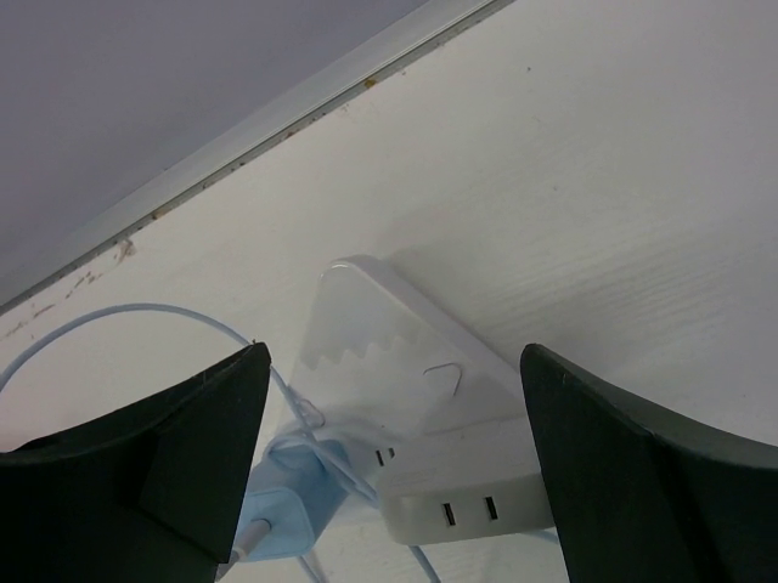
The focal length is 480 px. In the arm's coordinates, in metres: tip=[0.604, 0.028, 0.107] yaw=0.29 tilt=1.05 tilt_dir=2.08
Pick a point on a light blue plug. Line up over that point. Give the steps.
Light blue plug: pixel (282, 508)
Spot straight below the gripper: (433, 357)
Gap right in the image ≈ -0.048 m
Gap up in the image ≈ -0.053 m
Image right, in the arm's axes = (cos(yaw), sin(yaw)) = (cos(0.29), sin(0.29)) = (0.958, 0.286)
Image up, in the arm's axes = (-sin(yaw), cos(yaw)) = (-0.286, 0.958)
Move = gap right * image right + gap up * image up = -0.048 * (0.958, 0.286) + (-0.053) * (-0.286, 0.958) = (-0.031, -0.065) m
New position = tip + move = (0.604, 0.028) + (-0.031, -0.065) = (0.573, -0.037) m
Distance to move = sqrt((-0.031)^2 + (-0.065)^2) = 0.072 m
Already lined up (within 0.02 m)? 0.072 >= 0.02, so no
